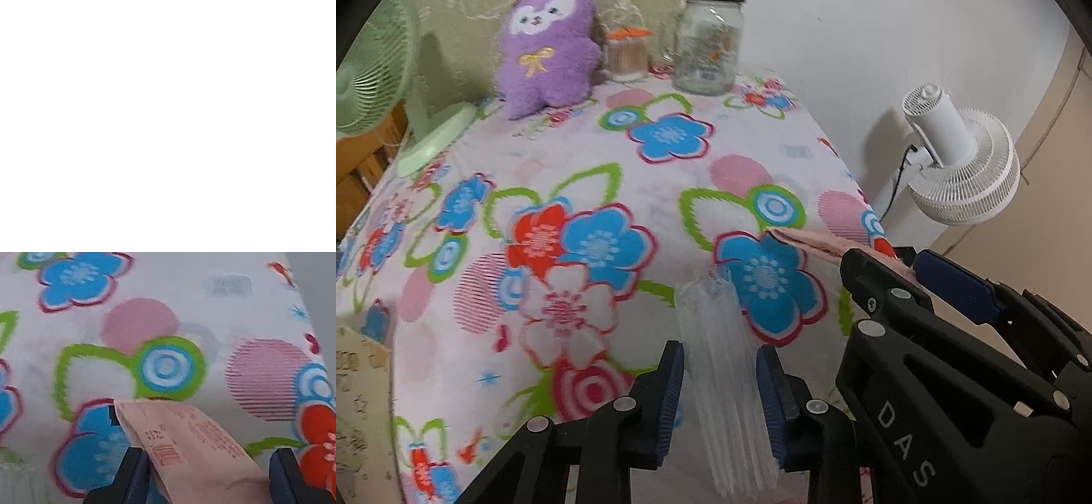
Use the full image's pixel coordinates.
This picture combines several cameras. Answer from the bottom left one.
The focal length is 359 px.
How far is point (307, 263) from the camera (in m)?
0.596
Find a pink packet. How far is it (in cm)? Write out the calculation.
Position in the image: (206, 464)
Edge pixels: (157, 478), (229, 434)
Span in pixels = √((229 - 157)² + (478 - 434)²) = 84 px
Real span ≈ 3.1 cm
Distance = focal length · real span / span in pixels = 359 · 3.1 / 84 = 13.2 cm
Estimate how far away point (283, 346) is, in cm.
24.4
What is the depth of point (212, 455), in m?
0.127
